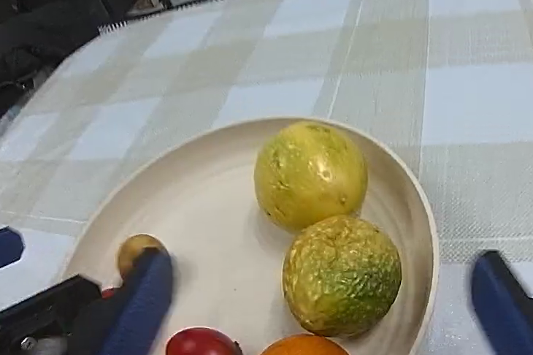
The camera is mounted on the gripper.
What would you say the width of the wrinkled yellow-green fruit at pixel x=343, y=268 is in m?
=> ~0.04 m
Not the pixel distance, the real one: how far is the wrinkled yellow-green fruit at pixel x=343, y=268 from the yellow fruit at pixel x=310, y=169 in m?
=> ~0.05 m
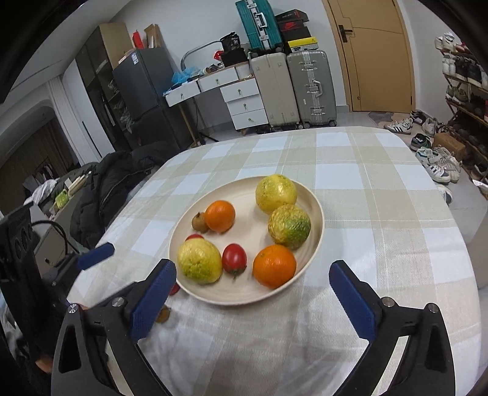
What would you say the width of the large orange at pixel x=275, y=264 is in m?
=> ~0.04 m
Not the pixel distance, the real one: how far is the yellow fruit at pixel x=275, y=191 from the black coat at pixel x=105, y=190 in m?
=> ~0.76 m
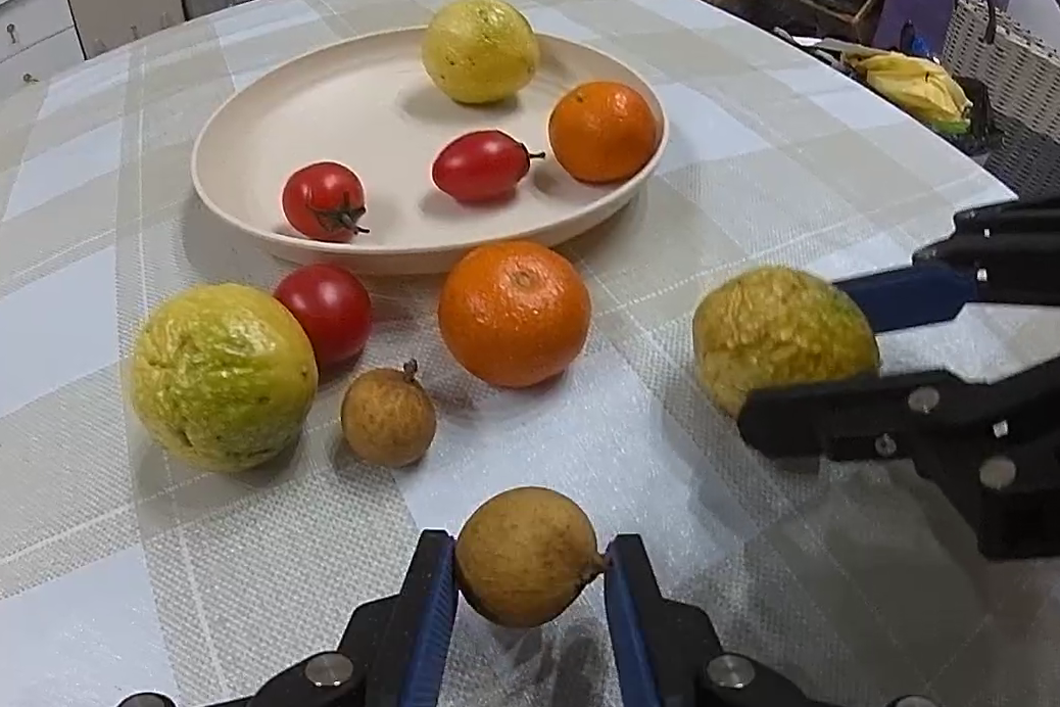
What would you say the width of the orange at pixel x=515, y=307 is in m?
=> ~0.05 m
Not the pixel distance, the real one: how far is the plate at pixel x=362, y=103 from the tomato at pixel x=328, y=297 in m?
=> ~0.19 m
